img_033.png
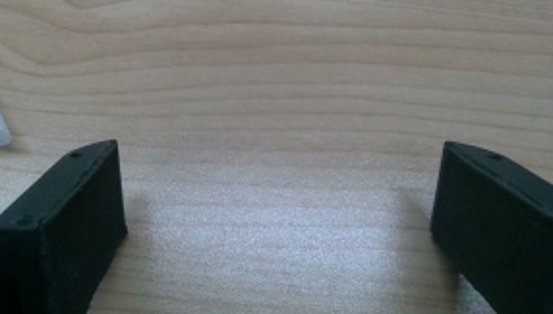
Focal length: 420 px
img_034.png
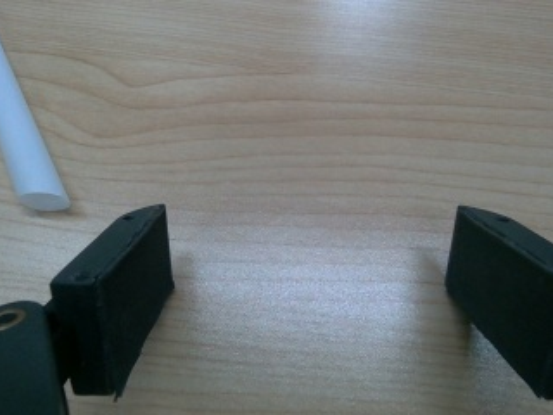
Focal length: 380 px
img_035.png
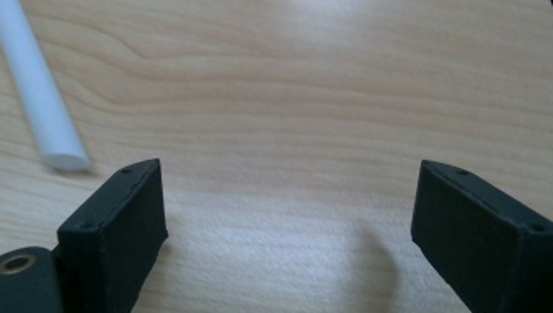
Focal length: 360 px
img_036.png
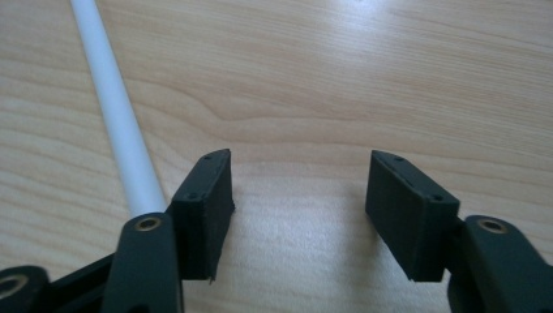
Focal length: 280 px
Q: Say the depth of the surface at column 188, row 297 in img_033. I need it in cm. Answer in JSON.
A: {"estimate_cm": 9.7}
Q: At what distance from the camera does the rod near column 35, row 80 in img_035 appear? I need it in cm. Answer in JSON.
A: {"estimate_cm": 12.1}
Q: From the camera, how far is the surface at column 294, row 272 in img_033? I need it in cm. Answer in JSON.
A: {"estimate_cm": 10.2}
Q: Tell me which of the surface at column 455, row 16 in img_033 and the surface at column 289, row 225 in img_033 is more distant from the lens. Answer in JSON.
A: {"estimate": "surface at column 455, row 16 in img_033"}
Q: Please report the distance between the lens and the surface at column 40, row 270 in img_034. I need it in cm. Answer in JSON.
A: {"estimate_cm": 10.6}
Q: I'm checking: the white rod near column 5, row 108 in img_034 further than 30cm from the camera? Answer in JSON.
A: {"estimate": false}
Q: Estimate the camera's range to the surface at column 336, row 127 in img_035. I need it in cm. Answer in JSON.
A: {"estimate_cm": 13.8}
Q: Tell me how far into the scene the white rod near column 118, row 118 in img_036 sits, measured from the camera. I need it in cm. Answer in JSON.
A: {"estimate_cm": 12.0}
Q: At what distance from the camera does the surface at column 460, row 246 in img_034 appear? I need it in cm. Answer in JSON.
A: {"estimate_cm": 8.8}
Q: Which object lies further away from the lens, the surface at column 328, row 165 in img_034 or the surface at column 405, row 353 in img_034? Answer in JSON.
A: {"estimate": "surface at column 328, row 165 in img_034"}
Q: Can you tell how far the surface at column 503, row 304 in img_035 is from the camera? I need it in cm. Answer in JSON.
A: {"estimate_cm": 6.9}
